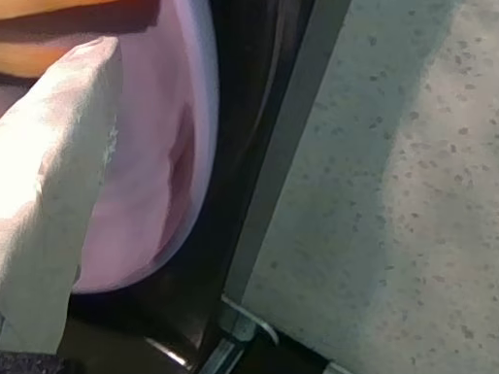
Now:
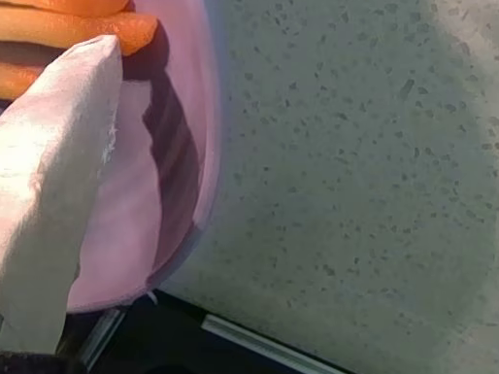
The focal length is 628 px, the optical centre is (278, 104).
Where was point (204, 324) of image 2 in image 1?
[324, 373]
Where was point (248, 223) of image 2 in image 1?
[387, 272]
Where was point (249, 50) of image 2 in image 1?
[423, 88]
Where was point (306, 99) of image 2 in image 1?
[479, 148]
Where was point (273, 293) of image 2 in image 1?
[402, 350]
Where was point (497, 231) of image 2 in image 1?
out of view
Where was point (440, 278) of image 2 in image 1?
out of view
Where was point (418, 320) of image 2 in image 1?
out of view
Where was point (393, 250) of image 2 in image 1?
out of view
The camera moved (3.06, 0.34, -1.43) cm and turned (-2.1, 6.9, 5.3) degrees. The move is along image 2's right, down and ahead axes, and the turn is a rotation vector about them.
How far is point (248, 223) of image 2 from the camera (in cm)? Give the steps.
Match in image 1: (387, 272)
Lens distortion: small
With the camera's turn undone = (387, 272) rotated by (2.1, -6.9, -5.3) degrees = (323, 238)
Shift in x = 323 − 248 = 75 px
Pixels from centre = 323 − 278 = 45 px
Depth = (focal length × move right − pixels from centre × move ahead) / shift = (628 × 3.06 − 45 × (-1.43)) / 75 = (1921.68 − (-64.35)) / 75 = 1986.03 / 75 = 26.5 cm
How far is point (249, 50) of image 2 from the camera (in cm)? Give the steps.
Match in image 1: (423, 88)
Lens distortion: small
With the camera's turn undone = (423, 88) rotated by (2.1, -6.9, -5.3) degrees = (342, 56)
Shift in x = 342 − 249 = 93 px
Pixels from centre = 342 − 278 = 64 px
Depth = (focal length × move right − pixels from centre × move ahead) / shift = (628 × 3.06 − 64 × (-1.43)) / 93 = (1921.68 − (-91.52)) / 93 = 2013.2 / 93 = 21.6 cm
